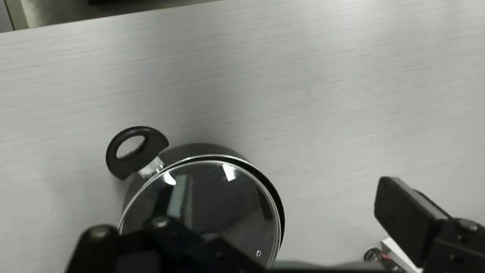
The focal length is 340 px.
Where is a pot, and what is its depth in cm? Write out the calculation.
Position in the image: (197, 184)
Edge pixels: (113, 175), (283, 214)
Apparent span = √((283 − 113)² + (214 − 175)²) = 174 px
Actual span ≈ 25.1 cm
Distance from the camera = focal length × actual span ÷ apparent span = 340 × 25.1 ÷ 174 = 49.0 cm
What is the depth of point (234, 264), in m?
0.09
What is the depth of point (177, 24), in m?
0.51
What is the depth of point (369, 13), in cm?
57.5
